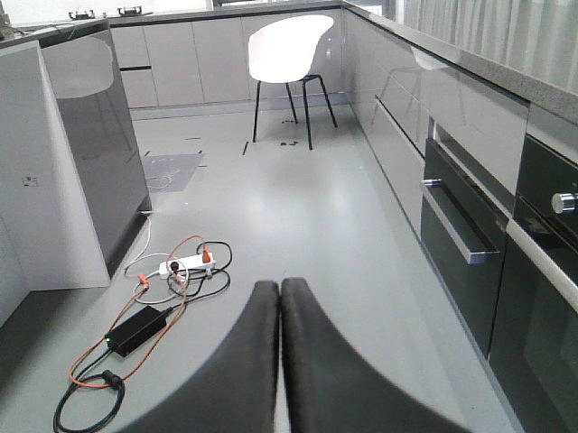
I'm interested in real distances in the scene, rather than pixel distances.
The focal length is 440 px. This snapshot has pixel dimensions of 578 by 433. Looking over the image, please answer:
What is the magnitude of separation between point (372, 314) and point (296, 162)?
4.609ft

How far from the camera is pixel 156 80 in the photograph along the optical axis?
3.770 m

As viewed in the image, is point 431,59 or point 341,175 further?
point 341,175

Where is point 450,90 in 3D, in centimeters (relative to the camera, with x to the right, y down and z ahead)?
(45.6, -28.3, 118.6)

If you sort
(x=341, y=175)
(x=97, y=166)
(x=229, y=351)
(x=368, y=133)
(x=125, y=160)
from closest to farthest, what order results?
(x=229, y=351) → (x=97, y=166) → (x=125, y=160) → (x=341, y=175) → (x=368, y=133)

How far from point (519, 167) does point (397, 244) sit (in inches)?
39.73

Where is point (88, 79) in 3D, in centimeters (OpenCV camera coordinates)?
(-70.6, -44.0, 168.2)

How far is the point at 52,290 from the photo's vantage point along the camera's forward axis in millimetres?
1709

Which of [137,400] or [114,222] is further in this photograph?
[114,222]

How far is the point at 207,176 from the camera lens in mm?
2640

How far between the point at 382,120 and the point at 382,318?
1.115m

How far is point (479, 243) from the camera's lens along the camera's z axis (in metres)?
1.060

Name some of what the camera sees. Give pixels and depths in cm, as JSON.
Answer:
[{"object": "power strip", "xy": [186, 265], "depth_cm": 174.6}, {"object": "white chair", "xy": [292, 50], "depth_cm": 284.3}, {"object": "dark grey fridge", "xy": [95, 154], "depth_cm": 168.6}, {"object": "black adapter", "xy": [135, 330], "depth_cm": 140.7}]

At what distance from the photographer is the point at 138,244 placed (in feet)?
6.502

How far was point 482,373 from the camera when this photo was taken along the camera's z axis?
1211 millimetres

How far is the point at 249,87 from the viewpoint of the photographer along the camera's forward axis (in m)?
3.767

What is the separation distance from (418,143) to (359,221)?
0.554 m

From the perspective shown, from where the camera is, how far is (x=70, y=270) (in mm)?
1693
